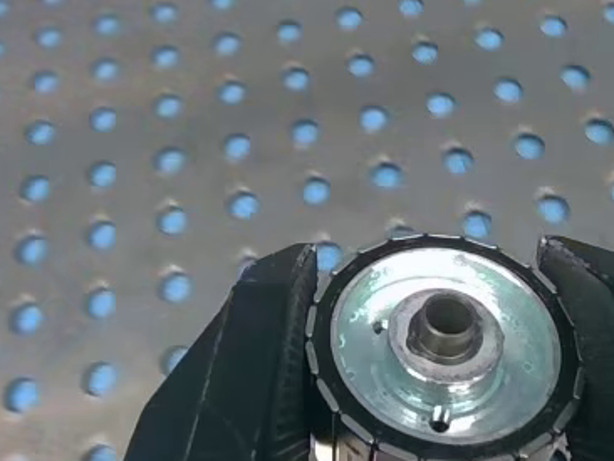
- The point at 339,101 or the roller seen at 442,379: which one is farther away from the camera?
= point at 339,101
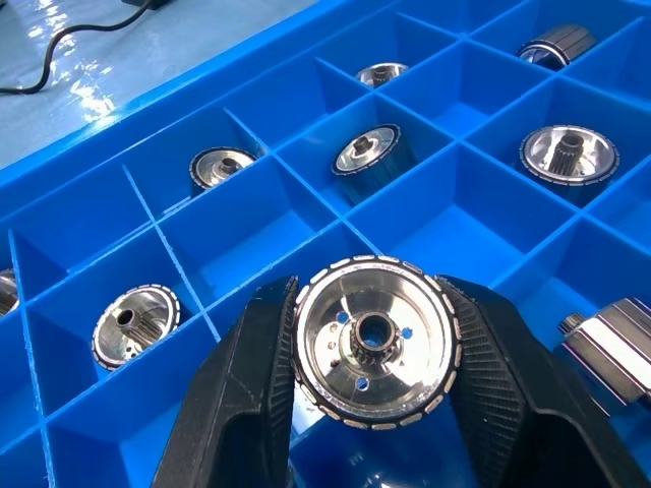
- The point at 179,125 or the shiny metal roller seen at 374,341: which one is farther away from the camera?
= point at 179,125
